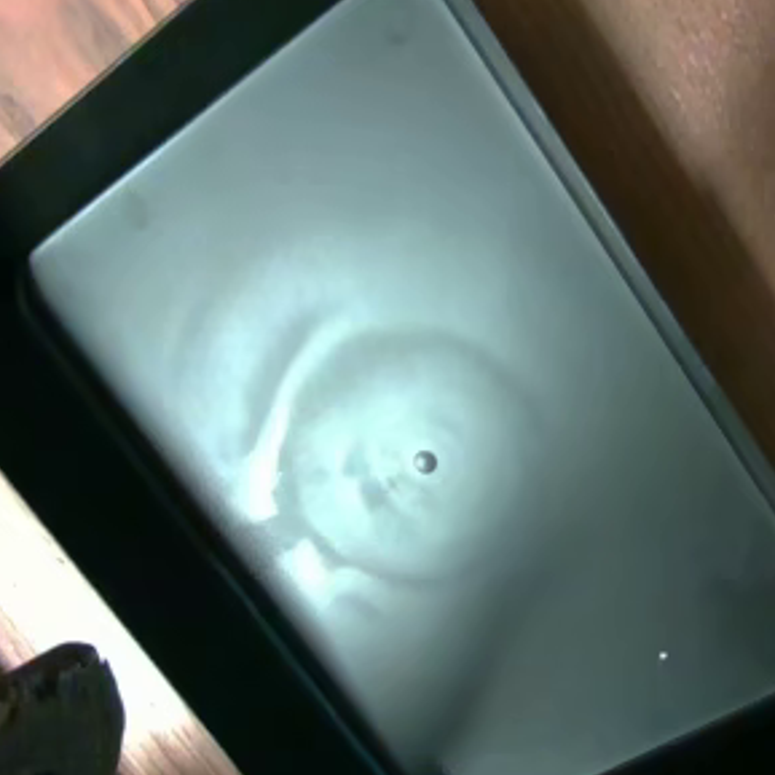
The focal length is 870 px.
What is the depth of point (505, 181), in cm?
24.9
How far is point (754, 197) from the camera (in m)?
0.244
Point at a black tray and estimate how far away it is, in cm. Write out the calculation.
Location: (481, 593)
Edge pixels: (134, 633), (656, 298)
Apparent size = √((656 - 134)² + (633 - 298)²) = 620 px
True size ≈ 18.6 cm
Depth = focal length × true size / apparent size = 870 × 18.6 / 620 = 26.1 cm
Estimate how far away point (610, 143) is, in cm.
24.5
